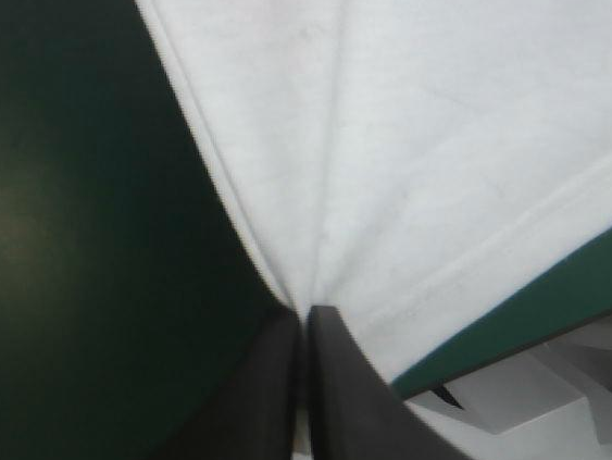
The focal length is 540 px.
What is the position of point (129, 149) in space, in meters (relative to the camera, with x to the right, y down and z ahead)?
(-0.053, -0.024, 0.161)

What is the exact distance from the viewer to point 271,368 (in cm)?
9.0

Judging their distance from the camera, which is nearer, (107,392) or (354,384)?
(354,384)

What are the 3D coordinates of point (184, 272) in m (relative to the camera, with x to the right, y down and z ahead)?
(-0.039, 0.013, 0.172)

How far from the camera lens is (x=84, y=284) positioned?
0.551 ft

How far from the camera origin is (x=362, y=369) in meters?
0.090

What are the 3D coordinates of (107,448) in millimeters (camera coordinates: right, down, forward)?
(-65, 72, 182)

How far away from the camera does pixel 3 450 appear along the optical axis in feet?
0.578

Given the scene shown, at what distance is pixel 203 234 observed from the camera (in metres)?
0.170

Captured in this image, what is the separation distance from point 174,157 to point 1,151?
0.048 meters

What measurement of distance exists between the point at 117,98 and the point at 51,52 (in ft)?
0.070

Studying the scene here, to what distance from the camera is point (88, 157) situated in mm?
159

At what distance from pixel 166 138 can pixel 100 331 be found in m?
0.065

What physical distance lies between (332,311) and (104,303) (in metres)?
0.089

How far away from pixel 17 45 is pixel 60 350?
0.093 meters

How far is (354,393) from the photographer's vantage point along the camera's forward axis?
8.3cm

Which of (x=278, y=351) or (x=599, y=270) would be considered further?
(x=599, y=270)

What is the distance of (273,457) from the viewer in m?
0.066

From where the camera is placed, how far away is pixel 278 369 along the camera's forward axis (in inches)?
3.54

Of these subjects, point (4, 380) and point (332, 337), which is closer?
point (332, 337)

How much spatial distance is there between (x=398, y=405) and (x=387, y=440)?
10 mm
